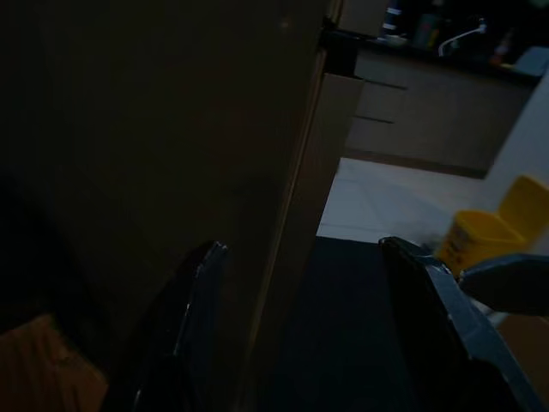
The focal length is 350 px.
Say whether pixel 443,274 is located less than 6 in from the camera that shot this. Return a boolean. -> true
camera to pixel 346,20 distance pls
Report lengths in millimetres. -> 384 mm
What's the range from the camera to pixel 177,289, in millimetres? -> 79 mm
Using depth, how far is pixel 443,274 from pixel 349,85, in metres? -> 0.373 m
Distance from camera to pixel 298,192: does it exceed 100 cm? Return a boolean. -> false
